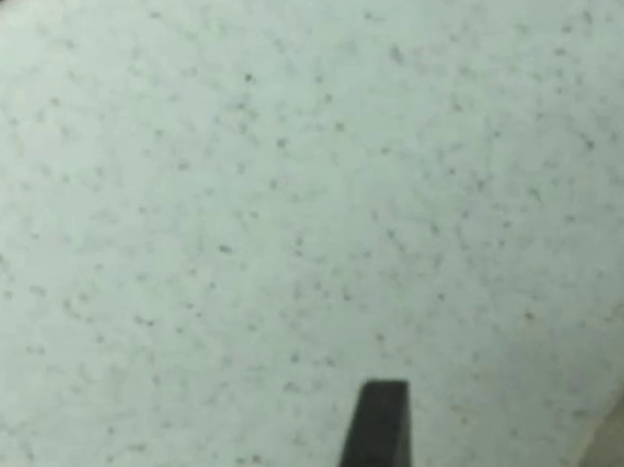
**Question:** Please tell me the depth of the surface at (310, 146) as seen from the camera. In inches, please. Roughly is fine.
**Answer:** 9 in

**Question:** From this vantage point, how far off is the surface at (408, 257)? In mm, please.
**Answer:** 228 mm

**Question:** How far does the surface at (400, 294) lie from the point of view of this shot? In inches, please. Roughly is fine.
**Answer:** 9 in

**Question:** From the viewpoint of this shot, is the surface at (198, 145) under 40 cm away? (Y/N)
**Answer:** Y

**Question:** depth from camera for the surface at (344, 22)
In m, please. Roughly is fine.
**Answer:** 0.22 m

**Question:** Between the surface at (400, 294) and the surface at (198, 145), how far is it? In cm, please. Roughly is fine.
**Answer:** 5 cm

